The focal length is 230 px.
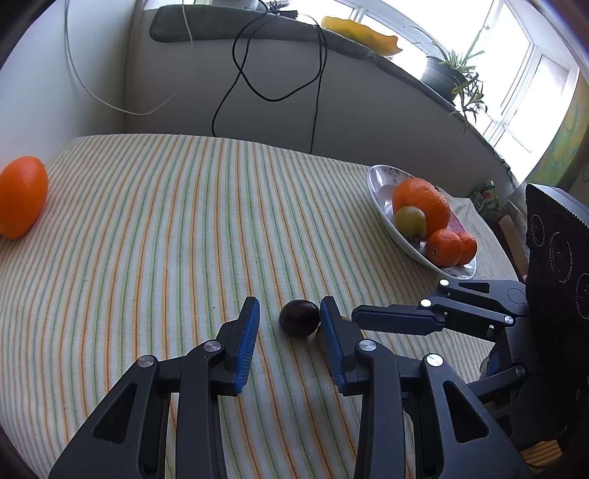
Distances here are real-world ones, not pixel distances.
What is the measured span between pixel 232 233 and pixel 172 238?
0.151 feet

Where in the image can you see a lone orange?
(20, 200)

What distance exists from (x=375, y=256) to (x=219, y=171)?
170 millimetres

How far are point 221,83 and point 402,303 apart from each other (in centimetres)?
44.7

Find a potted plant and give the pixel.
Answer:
(452, 77)

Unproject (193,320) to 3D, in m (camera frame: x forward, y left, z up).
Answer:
(0.119, 0.057, -0.044)

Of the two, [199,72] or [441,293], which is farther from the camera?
[199,72]

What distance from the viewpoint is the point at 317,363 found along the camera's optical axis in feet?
0.405

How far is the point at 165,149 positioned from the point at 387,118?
48.4 cm

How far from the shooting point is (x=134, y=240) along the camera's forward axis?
0.444 ft

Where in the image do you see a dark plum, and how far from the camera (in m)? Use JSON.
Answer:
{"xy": [299, 322], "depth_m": 0.124}

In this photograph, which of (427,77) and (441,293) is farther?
(427,77)

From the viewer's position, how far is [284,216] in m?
0.194

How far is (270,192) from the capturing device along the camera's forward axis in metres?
0.207

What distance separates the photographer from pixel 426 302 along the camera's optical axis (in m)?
0.122

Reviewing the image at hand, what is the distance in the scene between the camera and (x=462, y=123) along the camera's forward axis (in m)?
0.459

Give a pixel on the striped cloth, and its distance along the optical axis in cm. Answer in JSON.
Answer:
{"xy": [165, 228], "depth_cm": 15.0}

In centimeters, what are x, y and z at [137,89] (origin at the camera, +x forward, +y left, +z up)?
(28.6, 29.7, 30.1)

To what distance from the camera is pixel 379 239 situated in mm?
221

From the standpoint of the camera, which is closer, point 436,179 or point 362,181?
point 362,181

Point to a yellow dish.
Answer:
(361, 35)

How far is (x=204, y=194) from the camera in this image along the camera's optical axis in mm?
182
